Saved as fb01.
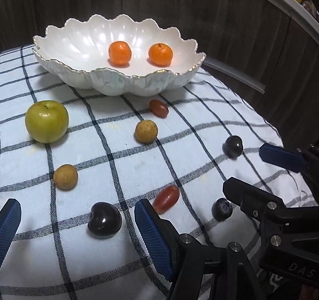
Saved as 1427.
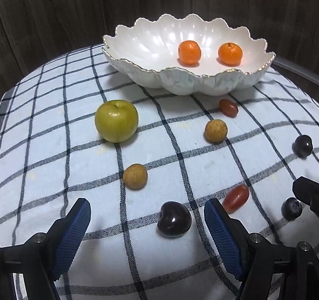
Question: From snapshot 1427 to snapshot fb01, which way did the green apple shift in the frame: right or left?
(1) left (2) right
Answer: (1)

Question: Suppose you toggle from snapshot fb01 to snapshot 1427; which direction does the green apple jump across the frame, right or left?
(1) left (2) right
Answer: (2)

